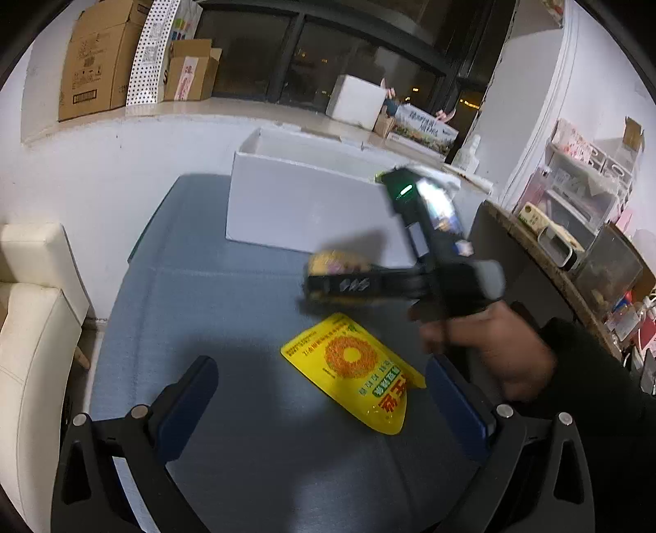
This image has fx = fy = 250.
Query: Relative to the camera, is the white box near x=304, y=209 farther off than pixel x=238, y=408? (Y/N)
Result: Y.
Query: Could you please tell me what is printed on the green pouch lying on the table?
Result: The pouch is actually yellow, and it has an orange ring-shaped picture and some lettering printed on it.
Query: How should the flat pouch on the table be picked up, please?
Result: Gently pinch it by one edge.
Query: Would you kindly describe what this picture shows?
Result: A person's hand holds a black gripper device over a blue-grey surface with a yellow pouch and an open white box, while cardboard boxes sit on a ledge by a dark window.
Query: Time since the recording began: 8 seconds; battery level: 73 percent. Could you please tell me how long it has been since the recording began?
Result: 8 seconds.
